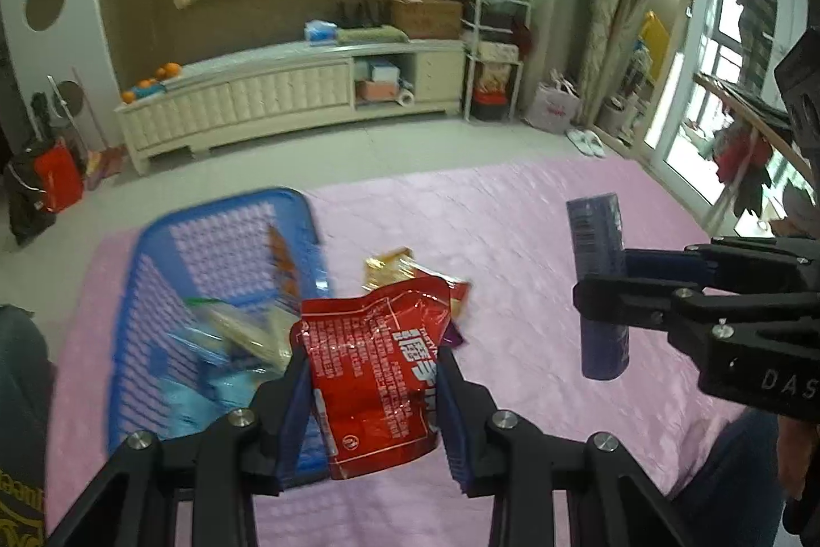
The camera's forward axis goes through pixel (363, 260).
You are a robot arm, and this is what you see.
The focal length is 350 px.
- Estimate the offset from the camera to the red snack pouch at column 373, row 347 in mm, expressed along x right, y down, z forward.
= (1, 27, 106)
